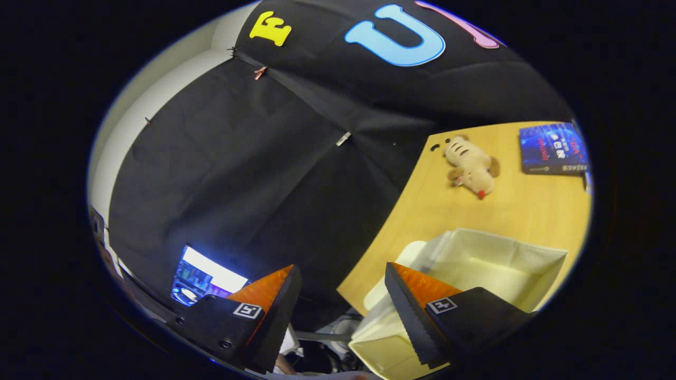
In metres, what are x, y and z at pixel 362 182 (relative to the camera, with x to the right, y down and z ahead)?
(0.113, -0.096, 0.978)

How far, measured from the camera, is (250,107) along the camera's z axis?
75.3 centimetres

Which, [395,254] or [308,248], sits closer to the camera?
[395,254]

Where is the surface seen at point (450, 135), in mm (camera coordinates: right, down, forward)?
(460, -301, 590)

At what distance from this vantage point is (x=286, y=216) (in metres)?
0.824

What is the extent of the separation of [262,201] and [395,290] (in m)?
0.804

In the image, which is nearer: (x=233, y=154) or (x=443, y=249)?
(x=443, y=249)

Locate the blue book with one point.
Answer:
(553, 148)

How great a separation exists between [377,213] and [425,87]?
0.803 m

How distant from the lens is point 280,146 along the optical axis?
821 millimetres

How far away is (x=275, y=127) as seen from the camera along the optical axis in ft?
2.661

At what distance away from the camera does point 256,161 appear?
77.4 centimetres

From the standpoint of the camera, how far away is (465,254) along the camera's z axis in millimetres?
221

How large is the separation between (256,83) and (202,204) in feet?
2.904

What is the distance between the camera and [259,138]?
0.777 meters

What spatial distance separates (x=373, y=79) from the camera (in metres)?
0.594

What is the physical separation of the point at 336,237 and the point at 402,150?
68.1cm

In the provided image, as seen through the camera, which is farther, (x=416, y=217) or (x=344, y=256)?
(x=344, y=256)
